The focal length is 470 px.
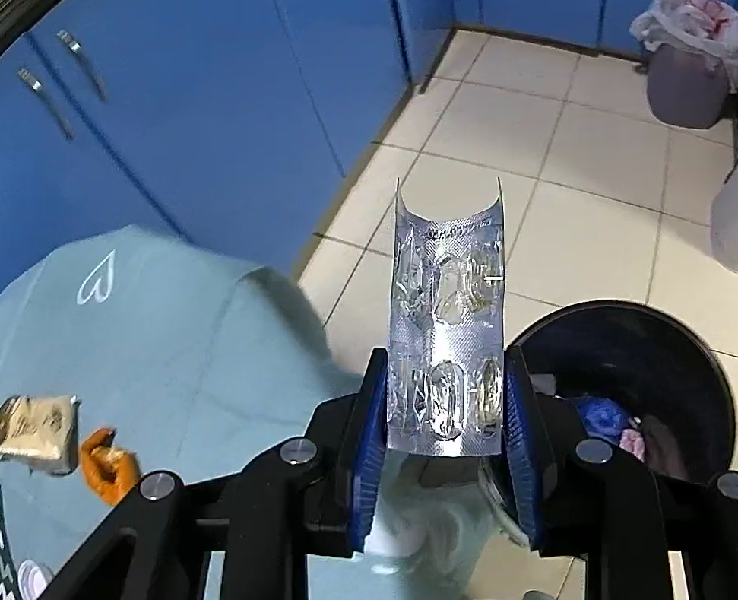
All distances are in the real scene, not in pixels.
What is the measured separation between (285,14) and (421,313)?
773 millimetres

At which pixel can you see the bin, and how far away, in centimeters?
[631, 397], 50.2 centimeters

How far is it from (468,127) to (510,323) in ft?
1.816

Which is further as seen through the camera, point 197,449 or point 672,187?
point 672,187

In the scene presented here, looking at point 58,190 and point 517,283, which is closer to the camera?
point 58,190

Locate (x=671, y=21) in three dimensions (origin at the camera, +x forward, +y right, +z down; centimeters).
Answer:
(76.5, 67.1, -63.2)

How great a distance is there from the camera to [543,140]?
1055 millimetres

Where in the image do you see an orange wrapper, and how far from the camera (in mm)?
(104,465), 244 mm

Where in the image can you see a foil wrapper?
[32,423]

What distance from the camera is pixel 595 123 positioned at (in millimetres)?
1043

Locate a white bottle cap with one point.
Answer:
(34, 583)

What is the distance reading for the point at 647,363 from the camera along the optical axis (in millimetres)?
425

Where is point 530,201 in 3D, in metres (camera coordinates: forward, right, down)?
(0.980, 0.356, -0.216)

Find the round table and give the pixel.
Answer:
(159, 374)

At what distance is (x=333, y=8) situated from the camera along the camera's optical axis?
2.600 feet

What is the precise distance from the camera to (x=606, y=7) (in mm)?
990

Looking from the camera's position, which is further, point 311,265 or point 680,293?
point 311,265

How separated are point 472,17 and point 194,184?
1.089m

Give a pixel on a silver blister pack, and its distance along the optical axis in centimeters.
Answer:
[448, 328], 11.2 centimeters

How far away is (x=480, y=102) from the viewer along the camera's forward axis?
1.162 m

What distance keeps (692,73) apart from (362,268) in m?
0.908

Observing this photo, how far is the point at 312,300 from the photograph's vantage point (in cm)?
99.8

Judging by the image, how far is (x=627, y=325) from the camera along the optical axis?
38.9 centimetres
